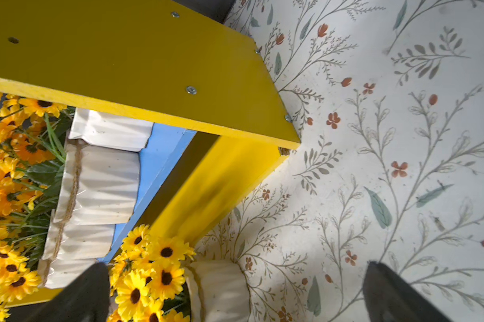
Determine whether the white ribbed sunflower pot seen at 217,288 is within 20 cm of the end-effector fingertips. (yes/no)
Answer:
no
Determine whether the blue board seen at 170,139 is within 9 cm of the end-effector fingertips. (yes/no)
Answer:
no
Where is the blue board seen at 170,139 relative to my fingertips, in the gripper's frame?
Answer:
left by 7.3 cm, down by 4.1 cm, forward by 17.0 cm
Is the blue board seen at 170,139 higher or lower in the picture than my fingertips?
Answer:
higher
